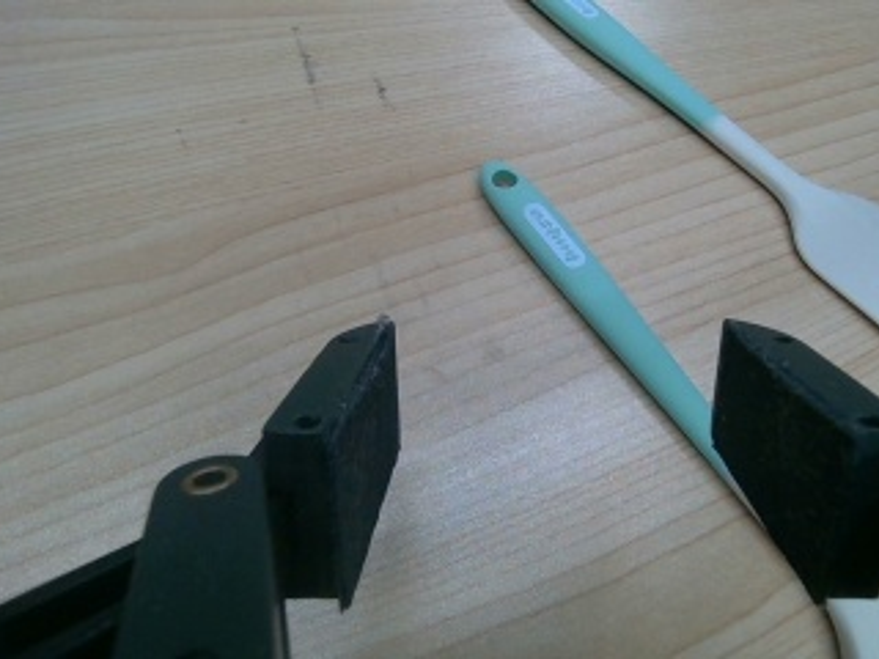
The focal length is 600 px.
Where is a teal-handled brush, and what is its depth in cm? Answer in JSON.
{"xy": [600, 292], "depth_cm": 16.3}
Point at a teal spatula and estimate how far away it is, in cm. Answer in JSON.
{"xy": [795, 193], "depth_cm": 19.1}
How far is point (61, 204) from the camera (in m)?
0.166
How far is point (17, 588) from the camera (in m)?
0.122
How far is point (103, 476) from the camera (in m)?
0.135
